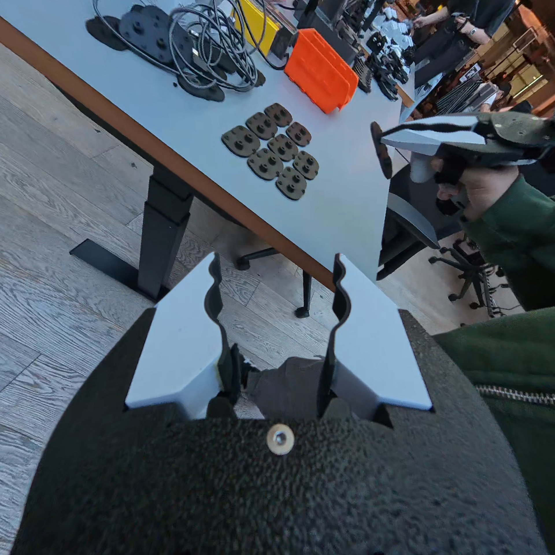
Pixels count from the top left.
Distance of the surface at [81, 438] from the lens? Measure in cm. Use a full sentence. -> The surface at [81, 438] sits 5.3 centimetres from the camera.
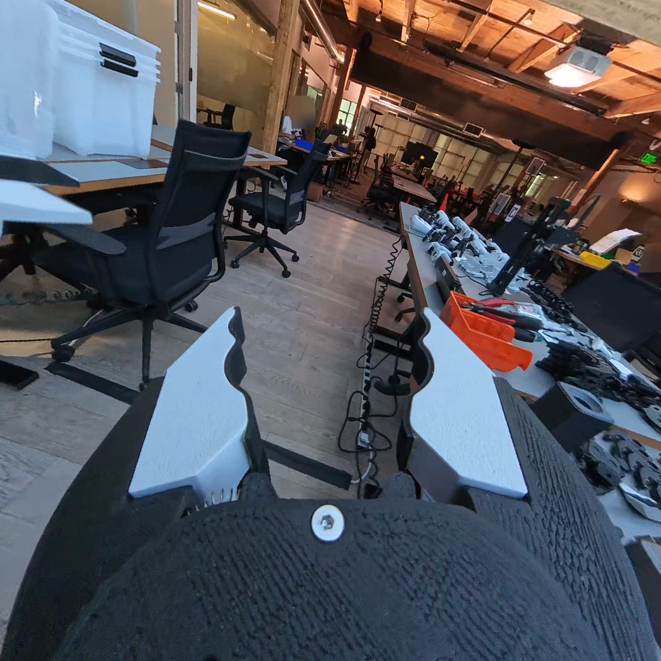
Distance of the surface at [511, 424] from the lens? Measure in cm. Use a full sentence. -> The surface at [511, 424] sits 7.3 centimetres from the camera.
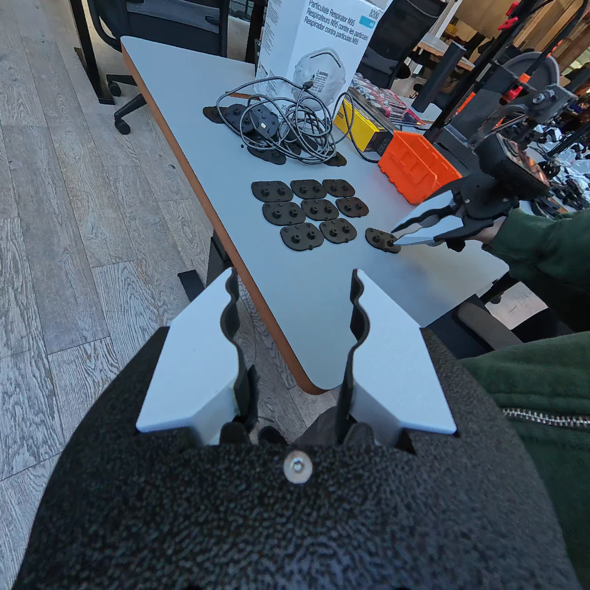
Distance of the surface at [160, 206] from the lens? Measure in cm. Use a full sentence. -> The surface at [160, 206] sits 123.0 centimetres from the camera.
